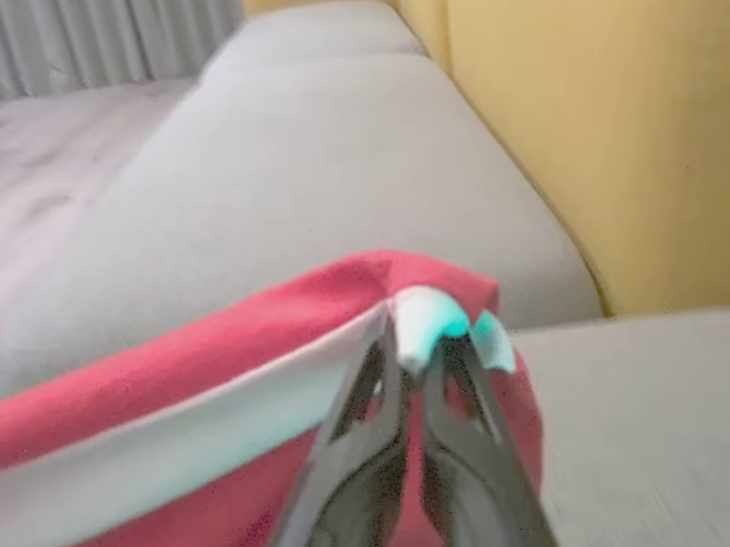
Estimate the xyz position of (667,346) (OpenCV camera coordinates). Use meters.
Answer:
(0.193, 0.047, 0.426)

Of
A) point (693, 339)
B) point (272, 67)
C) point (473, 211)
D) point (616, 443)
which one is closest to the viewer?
point (616, 443)

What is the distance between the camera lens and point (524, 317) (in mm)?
595

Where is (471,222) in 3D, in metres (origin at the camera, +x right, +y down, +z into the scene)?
(0.106, -0.050, 0.676)

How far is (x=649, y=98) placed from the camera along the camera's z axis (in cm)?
52.2

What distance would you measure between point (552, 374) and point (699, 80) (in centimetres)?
24.9

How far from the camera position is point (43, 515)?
0.128 m

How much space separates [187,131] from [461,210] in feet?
1.811

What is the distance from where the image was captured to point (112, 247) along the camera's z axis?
711 mm

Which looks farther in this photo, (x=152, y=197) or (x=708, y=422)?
(x=152, y=197)

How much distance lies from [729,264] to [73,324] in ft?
1.821

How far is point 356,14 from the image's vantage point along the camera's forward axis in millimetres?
2137

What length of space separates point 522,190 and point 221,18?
10.154 ft

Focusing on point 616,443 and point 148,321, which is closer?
point 616,443

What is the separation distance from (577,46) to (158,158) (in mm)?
590

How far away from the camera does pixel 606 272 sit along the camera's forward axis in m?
0.631

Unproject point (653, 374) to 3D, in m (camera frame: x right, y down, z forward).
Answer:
(0.171, 0.060, 0.397)

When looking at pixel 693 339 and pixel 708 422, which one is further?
pixel 693 339

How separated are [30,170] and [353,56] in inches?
53.57

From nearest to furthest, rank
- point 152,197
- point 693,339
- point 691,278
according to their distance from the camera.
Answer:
1. point 693,339
2. point 691,278
3. point 152,197

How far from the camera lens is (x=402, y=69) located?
4.384ft

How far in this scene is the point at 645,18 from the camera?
51.0cm

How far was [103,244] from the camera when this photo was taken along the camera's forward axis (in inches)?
28.48
